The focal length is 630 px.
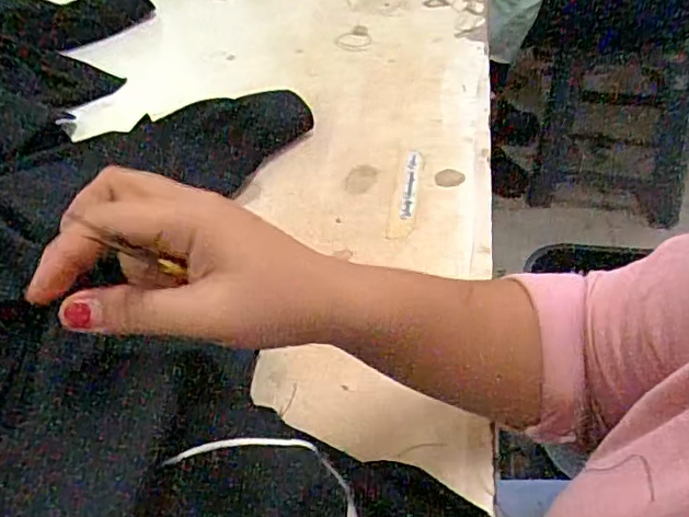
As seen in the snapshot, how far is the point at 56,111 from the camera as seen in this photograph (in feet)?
2.336

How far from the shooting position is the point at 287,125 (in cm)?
62.8

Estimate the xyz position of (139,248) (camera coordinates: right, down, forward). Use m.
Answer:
(-0.082, -0.004, 0.258)

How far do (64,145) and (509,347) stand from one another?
1.428ft

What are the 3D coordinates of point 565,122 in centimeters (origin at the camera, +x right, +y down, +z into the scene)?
(54.2, -33.5, 150.3)

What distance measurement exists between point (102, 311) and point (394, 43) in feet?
1.801

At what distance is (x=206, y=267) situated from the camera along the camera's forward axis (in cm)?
26.0

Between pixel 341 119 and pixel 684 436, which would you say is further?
pixel 341 119

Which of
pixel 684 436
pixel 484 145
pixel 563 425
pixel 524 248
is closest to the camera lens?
pixel 684 436

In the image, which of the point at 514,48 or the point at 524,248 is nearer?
the point at 514,48

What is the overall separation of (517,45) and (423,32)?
583 millimetres

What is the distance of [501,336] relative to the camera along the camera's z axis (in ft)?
1.099

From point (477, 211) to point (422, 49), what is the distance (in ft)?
0.859

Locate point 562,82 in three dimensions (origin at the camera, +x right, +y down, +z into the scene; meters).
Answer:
(0.501, -0.405, 1.411)

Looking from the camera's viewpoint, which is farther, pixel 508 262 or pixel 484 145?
pixel 508 262

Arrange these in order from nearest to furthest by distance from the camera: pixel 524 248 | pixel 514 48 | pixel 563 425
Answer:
pixel 563 425, pixel 514 48, pixel 524 248

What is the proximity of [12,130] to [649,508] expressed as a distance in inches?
21.85

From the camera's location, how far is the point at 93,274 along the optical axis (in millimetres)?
254

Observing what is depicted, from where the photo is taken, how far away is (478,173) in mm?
559

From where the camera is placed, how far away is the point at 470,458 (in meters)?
0.386

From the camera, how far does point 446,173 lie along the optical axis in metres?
0.565

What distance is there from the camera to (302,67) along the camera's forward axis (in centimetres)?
71.8

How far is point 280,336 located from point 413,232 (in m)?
0.273
